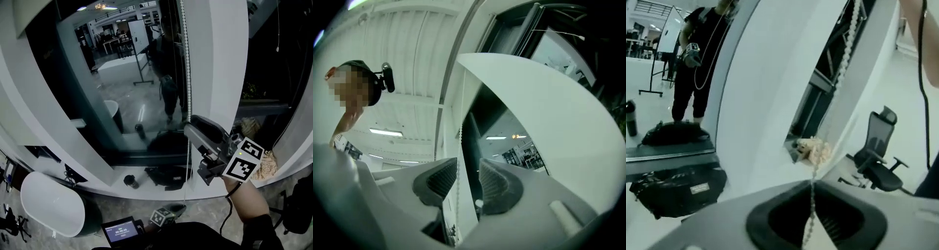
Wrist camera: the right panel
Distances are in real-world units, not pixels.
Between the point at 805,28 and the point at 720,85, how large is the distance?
0.459 metres

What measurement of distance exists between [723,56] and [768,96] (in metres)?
0.491

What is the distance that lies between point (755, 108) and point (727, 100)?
0.200m

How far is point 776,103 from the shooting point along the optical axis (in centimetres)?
24.2

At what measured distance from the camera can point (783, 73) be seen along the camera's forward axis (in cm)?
21.6

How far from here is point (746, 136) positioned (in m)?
0.313

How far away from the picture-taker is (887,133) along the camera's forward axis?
36.25 inches

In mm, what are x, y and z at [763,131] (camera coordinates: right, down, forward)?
(-44, 15, 260)

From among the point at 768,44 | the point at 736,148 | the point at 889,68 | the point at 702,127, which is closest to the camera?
the point at 768,44

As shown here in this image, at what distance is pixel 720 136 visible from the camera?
0.477m

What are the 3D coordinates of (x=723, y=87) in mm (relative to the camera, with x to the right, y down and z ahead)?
(-256, -158, 464)

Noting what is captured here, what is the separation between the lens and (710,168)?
40.4 centimetres

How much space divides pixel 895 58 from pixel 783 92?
2.523 metres

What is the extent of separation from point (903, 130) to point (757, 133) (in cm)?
231.3

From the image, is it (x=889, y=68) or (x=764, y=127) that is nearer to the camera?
(x=764, y=127)

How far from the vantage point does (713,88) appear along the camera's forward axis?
0.596 m

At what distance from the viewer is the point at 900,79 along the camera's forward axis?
121.9 centimetres

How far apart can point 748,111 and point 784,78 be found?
0.134 meters

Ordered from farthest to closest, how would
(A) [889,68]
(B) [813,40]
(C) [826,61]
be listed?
(A) [889,68] > (C) [826,61] > (B) [813,40]

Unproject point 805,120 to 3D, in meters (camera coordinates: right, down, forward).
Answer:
(0.213, -0.043, 1.039)

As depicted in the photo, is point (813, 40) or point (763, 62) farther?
point (763, 62)

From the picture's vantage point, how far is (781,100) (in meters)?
0.244

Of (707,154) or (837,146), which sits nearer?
(707,154)
